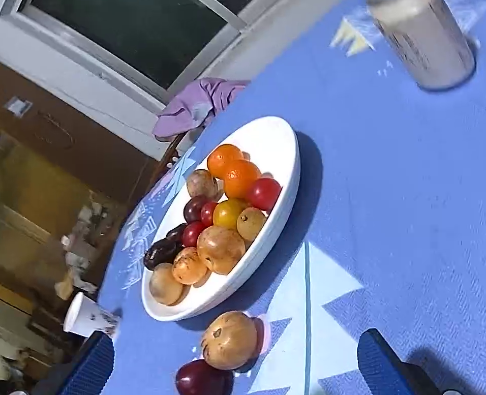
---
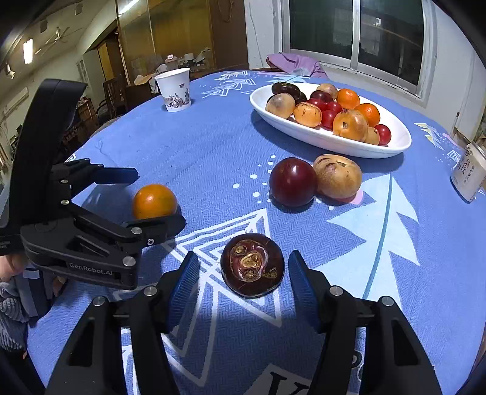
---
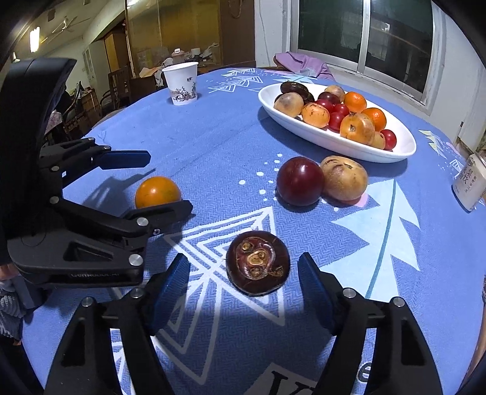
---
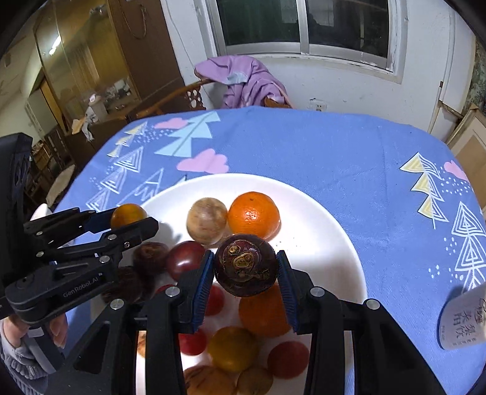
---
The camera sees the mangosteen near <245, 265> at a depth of 104 millimetres.
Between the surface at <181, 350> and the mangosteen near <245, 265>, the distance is 96 millimetres.
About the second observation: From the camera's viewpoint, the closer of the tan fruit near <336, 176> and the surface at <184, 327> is the surface at <184, 327>.
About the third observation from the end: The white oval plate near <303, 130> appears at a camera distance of 169 millimetres.
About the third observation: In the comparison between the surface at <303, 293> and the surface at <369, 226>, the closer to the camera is the surface at <303, 293>.
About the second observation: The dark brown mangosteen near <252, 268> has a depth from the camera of 104 millimetres.
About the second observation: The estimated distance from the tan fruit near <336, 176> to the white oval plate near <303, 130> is 64 millimetres.
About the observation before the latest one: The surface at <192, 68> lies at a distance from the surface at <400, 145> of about 380 millimetres.
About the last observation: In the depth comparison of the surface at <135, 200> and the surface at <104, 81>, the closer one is the surface at <135, 200>.
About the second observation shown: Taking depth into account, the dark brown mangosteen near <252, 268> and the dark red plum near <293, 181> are 71 millimetres apart.
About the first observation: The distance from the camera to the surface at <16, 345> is 3265 millimetres.
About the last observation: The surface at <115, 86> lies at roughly 1113 millimetres from the camera.
